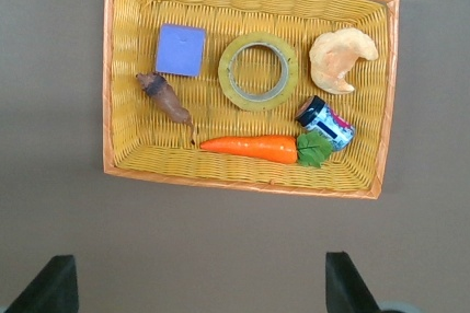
Can I get the width of the tape? A rough figure will do. Answer in a sentence.
Side to side, the width of the tape is about 11 centimeters.
distance from camera to the tape? A rough figure will do. Answer in a sentence.
Along the camera's viewing axis, the tape is 60 centimeters out.
